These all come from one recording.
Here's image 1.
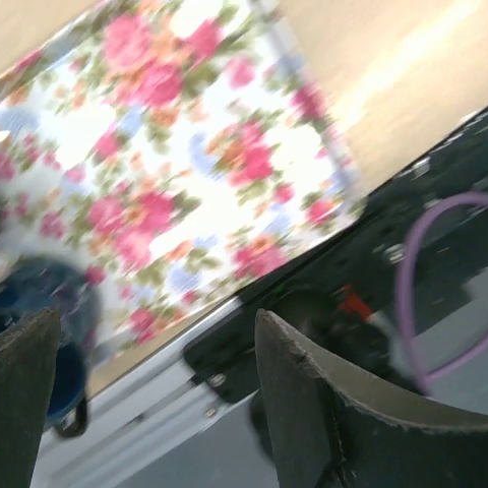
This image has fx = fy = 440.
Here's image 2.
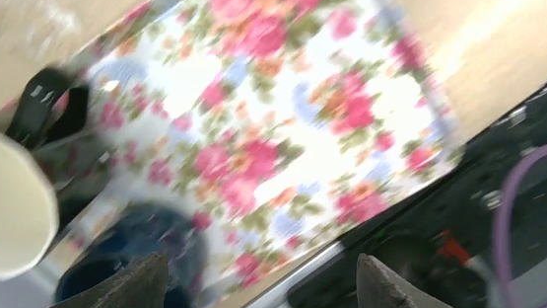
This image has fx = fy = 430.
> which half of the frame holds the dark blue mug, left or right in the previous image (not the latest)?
left
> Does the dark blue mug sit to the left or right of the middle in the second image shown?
left
